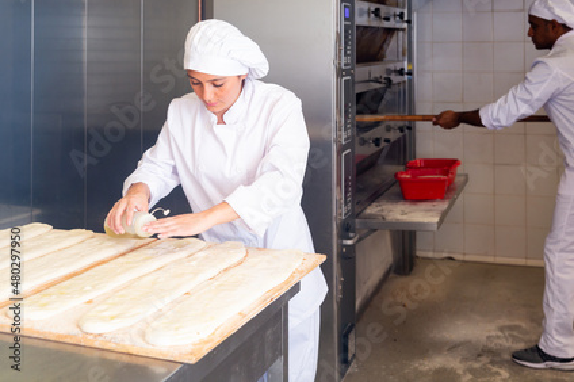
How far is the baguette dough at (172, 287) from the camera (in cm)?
162.9
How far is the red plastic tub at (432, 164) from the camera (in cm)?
398.6
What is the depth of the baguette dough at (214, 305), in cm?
158.1
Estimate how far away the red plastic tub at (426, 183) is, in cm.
344.5
